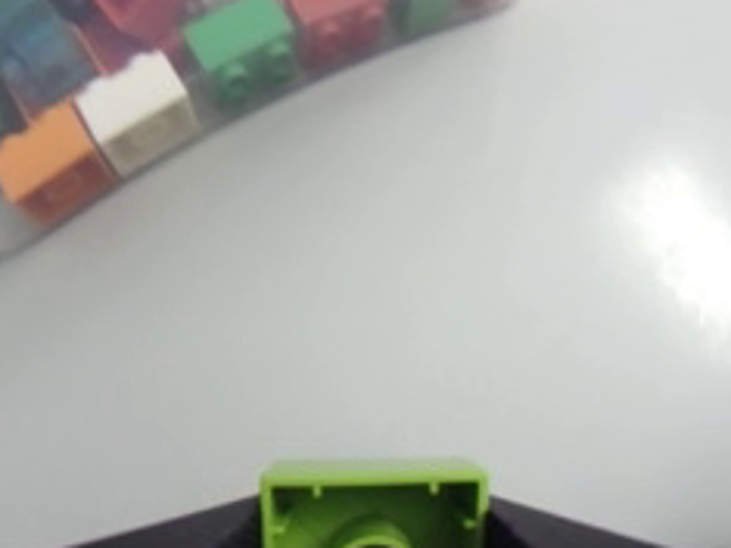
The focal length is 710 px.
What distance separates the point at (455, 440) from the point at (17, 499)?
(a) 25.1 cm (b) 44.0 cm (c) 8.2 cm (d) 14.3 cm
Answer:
(d) 14.3 cm
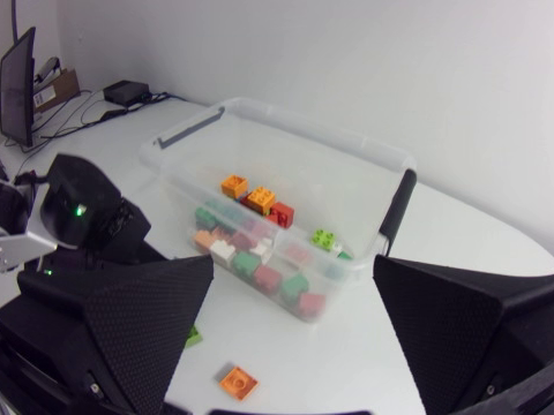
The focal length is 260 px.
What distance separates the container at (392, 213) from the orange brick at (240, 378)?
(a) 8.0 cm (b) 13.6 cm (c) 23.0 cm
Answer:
(c) 23.0 cm
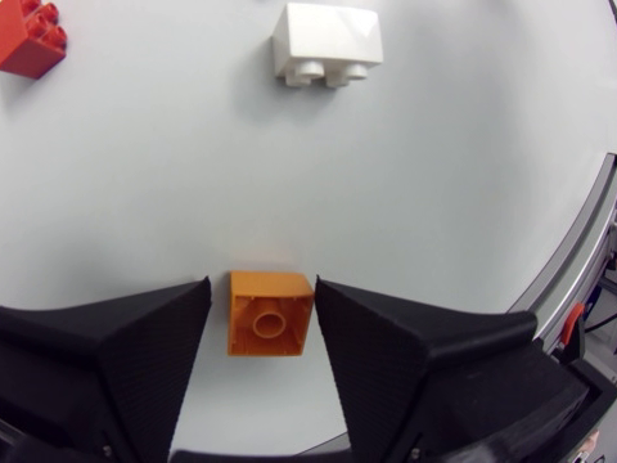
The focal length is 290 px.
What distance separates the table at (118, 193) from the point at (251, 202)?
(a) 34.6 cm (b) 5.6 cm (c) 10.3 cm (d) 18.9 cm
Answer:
(b) 5.6 cm
